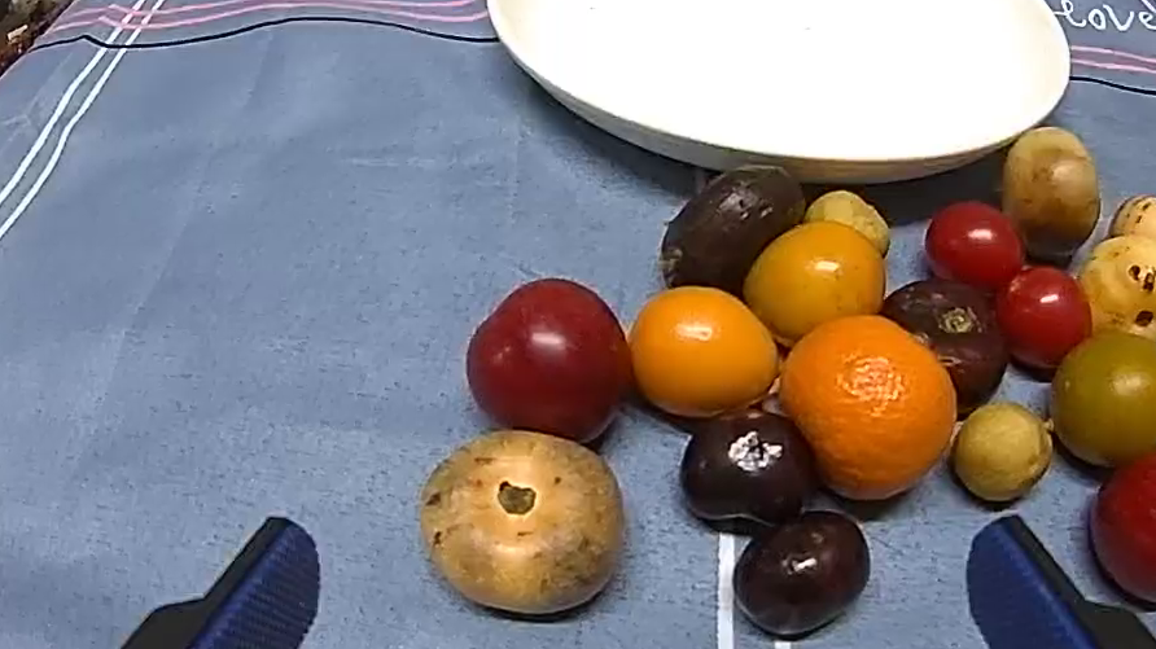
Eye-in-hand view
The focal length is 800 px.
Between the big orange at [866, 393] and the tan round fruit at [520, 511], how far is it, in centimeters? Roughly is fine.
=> ~8cm
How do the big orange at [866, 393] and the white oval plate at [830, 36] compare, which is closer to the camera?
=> The big orange.
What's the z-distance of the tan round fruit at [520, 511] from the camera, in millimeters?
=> 167mm.
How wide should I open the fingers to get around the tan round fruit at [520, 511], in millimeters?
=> Maybe 45mm.
